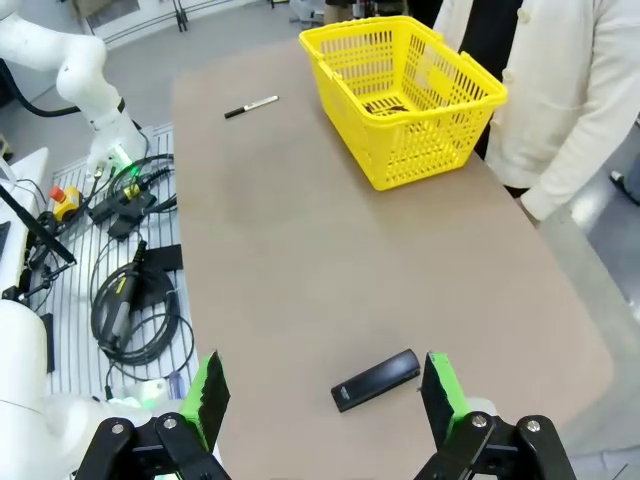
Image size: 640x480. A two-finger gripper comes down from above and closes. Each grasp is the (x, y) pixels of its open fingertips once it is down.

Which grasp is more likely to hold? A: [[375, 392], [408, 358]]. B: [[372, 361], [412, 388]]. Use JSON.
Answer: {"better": "B", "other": "finger_hits_object"}

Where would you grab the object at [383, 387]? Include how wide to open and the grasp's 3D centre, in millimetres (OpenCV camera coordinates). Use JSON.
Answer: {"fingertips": [[366, 365], [385, 402]], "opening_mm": 54, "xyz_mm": [70, 171, 435]}

